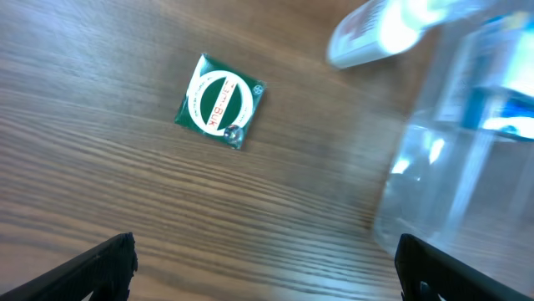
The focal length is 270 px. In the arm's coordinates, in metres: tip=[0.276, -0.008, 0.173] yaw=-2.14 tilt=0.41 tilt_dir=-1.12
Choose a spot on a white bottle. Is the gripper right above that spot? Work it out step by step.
White bottle: at (379, 32)
Where the gripper would land: (226, 165)
Error right in the image ≈ 0.101 m
Error up in the image ≈ 0.107 m
Image right, in the arm's axes = (cos(yaw), sin(yaw)) = (cos(-2.14), sin(-2.14)) = (-0.539, -0.842)
Image up, in the arm's axes = (-sin(yaw), cos(yaw)) = (0.842, -0.539)
Move = error right · image right + error up · image up = 0.101 · (-0.539, -0.842) + 0.107 · (0.842, -0.539) = (0.036, -0.143) m
New position = tip + move = (0.276, -0.008) + (0.036, -0.143) = (0.312, -0.151) m
Distance to move = √(0.036² + (-0.143)²) = 0.147 m
Lined up (within 0.02 m)? 0.147 ≥ 0.02, so no
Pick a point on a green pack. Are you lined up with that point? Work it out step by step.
Green pack: at (225, 92)
Where the gripper would land: (226, 165)
Error right in the image ≈ -0.002 m
Error up in the image ≈ 0.069 m
Image right, in the arm's axes = (cos(yaw), sin(yaw)) = (cos(-2.14), sin(-2.14)) = (-0.539, -0.842)
Image up, in the arm's axes = (-sin(yaw), cos(yaw)) = (0.842, -0.539)
Move = error right · image right + error up · image up = -0.002 · (-0.539, -0.842) + 0.069 · (0.842, -0.539) = (0.059, -0.036) m
New position = tip + move = (0.276, -0.008) + (0.059, -0.036) = (0.335, -0.044) m
Distance to move = √(0.059² + (-0.036)²) = 0.069 m
Lined up (within 0.02 m)? 0.069 ≥ 0.02, so no
